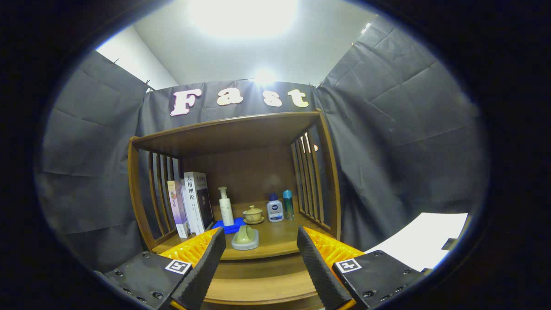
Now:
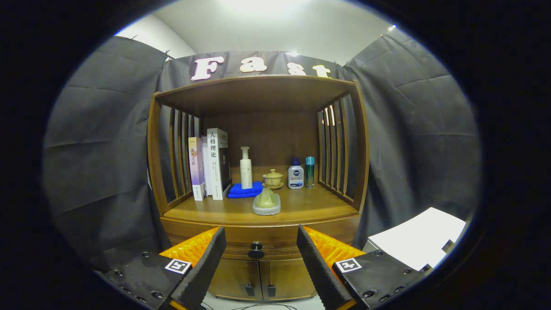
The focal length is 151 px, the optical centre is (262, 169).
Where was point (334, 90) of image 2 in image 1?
[302, 123]
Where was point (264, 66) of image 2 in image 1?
[240, 98]
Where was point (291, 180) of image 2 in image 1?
[270, 215]
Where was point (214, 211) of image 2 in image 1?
hidden
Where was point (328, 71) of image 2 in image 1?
[303, 95]
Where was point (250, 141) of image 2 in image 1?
[228, 179]
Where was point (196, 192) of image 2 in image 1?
[180, 231]
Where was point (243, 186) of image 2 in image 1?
[225, 223]
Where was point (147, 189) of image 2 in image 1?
[136, 225]
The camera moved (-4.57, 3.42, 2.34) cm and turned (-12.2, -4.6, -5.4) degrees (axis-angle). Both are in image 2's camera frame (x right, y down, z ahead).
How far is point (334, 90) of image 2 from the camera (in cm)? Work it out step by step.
Match in image 1: (302, 123)
Lens distortion: too large to triangulate
Depth by eye: about 32.8 cm
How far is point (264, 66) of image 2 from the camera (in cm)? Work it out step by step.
Match in image 1: (240, 98)
Lens distortion: too large to triangulate
Depth by eye: about 83.4 cm
